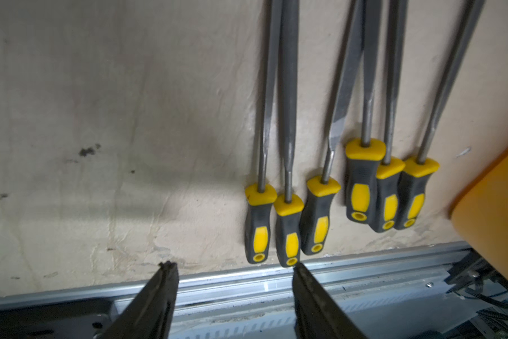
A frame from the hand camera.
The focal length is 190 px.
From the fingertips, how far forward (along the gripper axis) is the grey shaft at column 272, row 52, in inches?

0.8 in

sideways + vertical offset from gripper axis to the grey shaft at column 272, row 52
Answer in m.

0.014 m to the right, 0.091 m up

